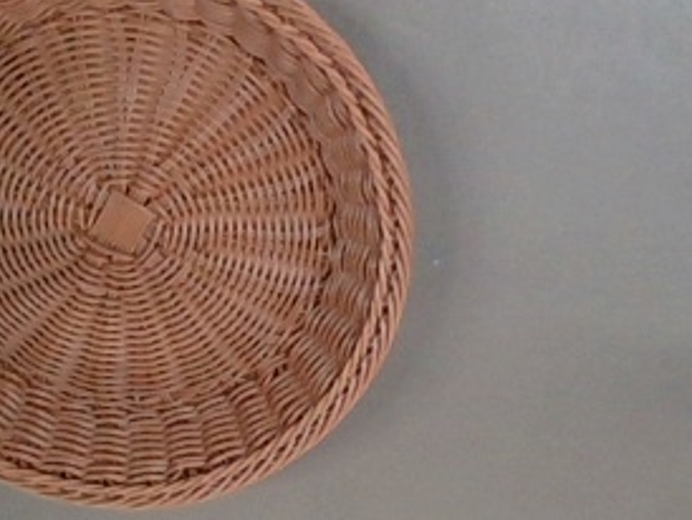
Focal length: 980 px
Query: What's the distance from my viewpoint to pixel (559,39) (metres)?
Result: approx. 0.509 metres
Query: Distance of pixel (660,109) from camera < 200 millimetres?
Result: nope
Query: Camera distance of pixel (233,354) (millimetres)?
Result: approx. 533 millimetres
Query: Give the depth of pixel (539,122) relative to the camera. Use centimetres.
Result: approx. 52.1 centimetres
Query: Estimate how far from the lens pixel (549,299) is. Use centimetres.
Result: approx. 55.0 centimetres
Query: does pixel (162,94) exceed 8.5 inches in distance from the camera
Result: yep
